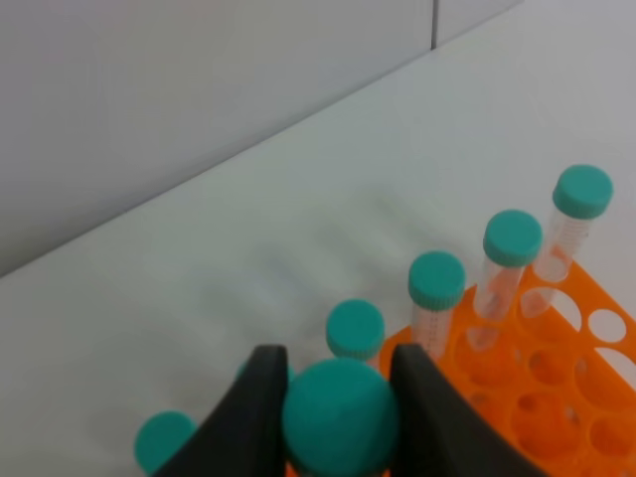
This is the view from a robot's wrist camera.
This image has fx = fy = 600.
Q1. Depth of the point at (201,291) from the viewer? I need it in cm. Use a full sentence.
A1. The z-distance from the camera to the point at (201,291) is 43.9 cm.

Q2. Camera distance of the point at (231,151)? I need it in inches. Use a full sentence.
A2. The camera is separated from the point at (231,151) by 20.2 in.

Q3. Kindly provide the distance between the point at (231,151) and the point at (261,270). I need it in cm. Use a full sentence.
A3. A straight line from the point at (231,151) to the point at (261,270) would be 12.3 cm long.

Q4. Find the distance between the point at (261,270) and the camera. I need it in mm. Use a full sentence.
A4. The camera sees the point at (261,270) at a depth of 446 mm.

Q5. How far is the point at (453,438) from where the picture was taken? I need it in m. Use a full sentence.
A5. Along the camera's viewing axis, the point at (453,438) is 0.086 m out.

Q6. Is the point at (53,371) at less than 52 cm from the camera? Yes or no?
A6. Yes.

